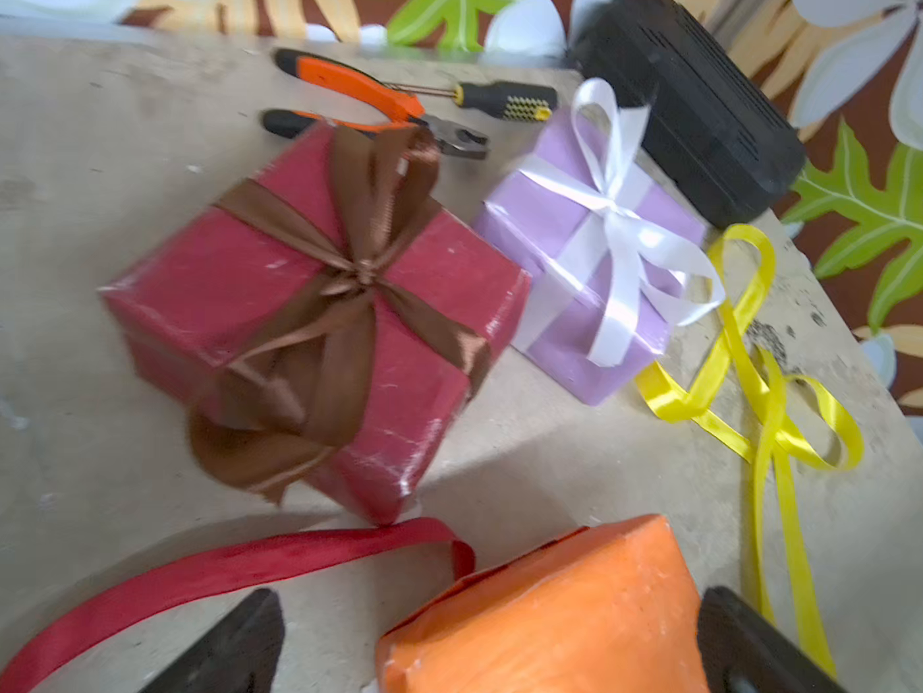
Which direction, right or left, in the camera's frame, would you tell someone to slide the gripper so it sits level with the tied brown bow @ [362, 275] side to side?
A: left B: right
A
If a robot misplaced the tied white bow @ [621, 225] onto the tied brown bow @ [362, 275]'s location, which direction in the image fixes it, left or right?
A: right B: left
A
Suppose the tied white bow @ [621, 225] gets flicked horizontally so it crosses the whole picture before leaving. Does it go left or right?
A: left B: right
A
